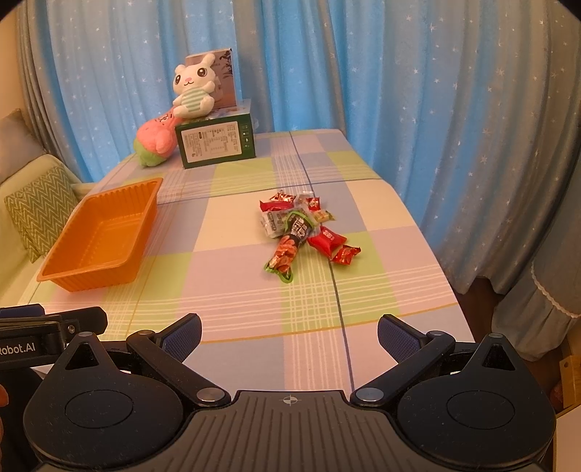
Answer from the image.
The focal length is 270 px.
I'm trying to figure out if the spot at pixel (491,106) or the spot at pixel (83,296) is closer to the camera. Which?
the spot at pixel (83,296)

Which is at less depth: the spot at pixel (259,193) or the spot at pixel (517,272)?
the spot at pixel (259,193)

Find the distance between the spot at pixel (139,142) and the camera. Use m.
0.681m

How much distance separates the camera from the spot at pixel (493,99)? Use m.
0.657m

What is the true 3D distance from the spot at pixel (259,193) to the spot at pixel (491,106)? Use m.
0.901m

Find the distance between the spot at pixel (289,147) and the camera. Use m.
0.741m

